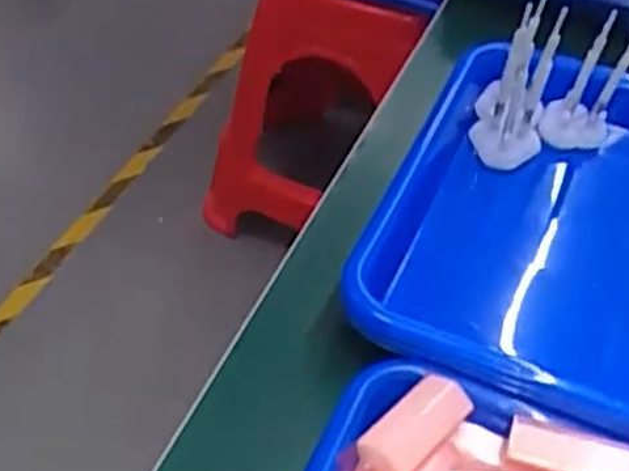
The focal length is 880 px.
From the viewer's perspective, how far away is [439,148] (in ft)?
1.65

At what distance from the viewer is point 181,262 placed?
148.2cm

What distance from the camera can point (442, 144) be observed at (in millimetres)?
505

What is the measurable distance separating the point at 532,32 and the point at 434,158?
0.286ft

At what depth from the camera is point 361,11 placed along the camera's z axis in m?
1.16

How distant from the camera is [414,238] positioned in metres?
0.47

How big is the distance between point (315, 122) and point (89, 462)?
0.72 m

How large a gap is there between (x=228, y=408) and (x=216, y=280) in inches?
42.55

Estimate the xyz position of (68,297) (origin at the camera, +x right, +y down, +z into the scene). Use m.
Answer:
(-0.433, 0.110, 1.495)

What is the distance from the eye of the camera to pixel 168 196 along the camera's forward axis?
1.47 meters

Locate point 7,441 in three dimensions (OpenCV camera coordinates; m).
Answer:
(-0.551, 0.369, 1.507)

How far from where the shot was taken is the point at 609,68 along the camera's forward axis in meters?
0.52

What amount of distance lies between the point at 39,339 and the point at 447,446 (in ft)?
4.18

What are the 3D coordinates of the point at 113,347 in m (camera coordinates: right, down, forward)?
(-0.358, 0.198, 1.512)

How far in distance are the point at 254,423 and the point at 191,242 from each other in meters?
1.08

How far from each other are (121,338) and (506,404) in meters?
1.21

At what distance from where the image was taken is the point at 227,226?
1.45m

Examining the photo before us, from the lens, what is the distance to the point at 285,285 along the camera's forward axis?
1.503 ft
